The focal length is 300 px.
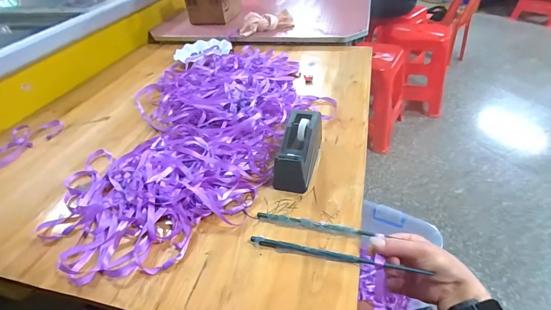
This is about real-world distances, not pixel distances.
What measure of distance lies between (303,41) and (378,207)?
635 millimetres

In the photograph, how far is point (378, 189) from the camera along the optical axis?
143.3 cm

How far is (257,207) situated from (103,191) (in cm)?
28.5

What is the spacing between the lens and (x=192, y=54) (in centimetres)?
98.9

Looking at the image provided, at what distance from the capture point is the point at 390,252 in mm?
393

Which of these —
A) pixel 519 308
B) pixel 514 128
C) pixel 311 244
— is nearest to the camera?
pixel 311 244

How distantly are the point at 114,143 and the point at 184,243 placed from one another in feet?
1.310

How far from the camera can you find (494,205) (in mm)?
1267

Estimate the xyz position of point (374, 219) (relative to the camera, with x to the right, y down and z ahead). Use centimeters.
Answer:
(34.5, 22.1, 103.7)

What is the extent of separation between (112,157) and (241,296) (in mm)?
408

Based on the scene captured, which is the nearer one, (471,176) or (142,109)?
(142,109)

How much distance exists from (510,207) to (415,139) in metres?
0.539

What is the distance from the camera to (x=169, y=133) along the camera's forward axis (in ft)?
2.029

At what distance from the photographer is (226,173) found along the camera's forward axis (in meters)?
0.507

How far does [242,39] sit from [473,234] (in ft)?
3.848

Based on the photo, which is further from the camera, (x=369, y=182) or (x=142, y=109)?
(x=369, y=182)

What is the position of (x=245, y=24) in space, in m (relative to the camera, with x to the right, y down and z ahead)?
(-0.102, -0.447, 1.003)

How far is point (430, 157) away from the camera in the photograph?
152.9 centimetres

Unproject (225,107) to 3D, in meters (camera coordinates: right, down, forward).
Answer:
(-0.105, -0.102, 0.625)

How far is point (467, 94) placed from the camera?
1.879 metres

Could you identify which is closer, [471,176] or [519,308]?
[519,308]

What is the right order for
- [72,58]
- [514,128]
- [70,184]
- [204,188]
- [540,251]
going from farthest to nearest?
1. [514,128]
2. [540,251]
3. [72,58]
4. [70,184]
5. [204,188]

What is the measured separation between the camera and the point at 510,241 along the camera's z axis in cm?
114.3
